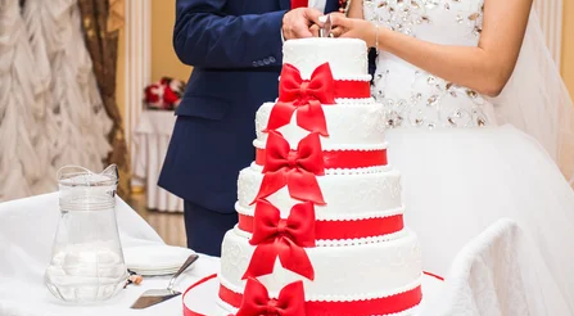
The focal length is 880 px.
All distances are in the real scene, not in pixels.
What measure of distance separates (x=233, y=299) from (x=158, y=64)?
357 inches

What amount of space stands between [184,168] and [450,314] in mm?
1514

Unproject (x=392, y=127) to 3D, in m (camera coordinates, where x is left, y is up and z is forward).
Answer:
(-0.29, 0.08, 2.44)

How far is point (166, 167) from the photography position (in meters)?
2.71

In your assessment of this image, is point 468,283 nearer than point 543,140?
Yes

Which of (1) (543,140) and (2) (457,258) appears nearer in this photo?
(2) (457,258)

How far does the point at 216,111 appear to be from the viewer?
2620 millimetres

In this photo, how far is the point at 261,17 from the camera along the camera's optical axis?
7.43ft

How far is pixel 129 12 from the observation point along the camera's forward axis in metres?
9.31

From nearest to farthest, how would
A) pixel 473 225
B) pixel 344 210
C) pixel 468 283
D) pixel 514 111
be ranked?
pixel 468 283 < pixel 344 210 < pixel 473 225 < pixel 514 111

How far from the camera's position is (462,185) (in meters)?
2.27

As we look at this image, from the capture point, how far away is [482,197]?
88.9 inches

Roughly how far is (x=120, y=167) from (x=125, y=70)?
1087mm

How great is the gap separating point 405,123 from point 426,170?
0.19 m

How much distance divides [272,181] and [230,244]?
16 cm

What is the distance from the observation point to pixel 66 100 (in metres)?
7.95

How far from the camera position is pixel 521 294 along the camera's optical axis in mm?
1510

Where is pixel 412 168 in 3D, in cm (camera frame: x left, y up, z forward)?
(-33, -3, 230)

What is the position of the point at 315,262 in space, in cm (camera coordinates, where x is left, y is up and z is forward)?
(-5, -18, 152)

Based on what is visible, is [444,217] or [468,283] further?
[444,217]

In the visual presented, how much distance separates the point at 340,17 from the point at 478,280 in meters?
0.89

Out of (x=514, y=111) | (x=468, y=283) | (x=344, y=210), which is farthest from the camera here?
(x=514, y=111)

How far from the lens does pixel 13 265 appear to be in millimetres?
1845
